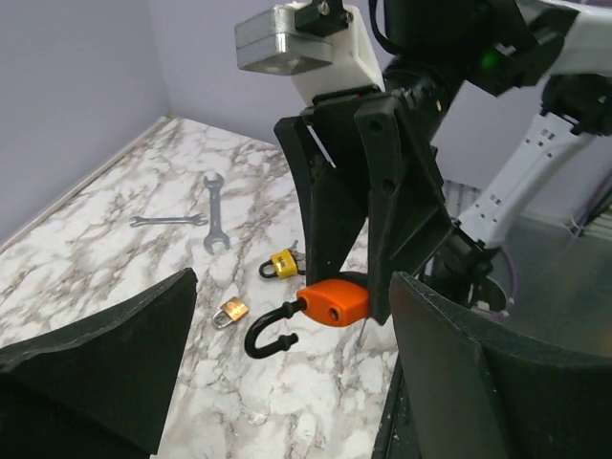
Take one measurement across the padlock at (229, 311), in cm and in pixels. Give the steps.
Real size ~ 5.9 cm
Edge pixels: (213, 324), (243, 302)
Size in the image = sqrt((243 - 213)**2 + (324 - 302)**2) = 37 px
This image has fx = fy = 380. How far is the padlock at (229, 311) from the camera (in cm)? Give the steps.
Depth = focal length * real size / size in the image = 380 * 5.9 / 37 = 60.6 cm
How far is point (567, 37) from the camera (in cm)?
29.7
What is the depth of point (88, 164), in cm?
82.1
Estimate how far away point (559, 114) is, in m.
0.465
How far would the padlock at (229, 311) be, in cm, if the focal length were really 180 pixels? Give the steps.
Depth = focal length * real size / size in the image = 180 * 5.9 / 37 = 28.7 cm
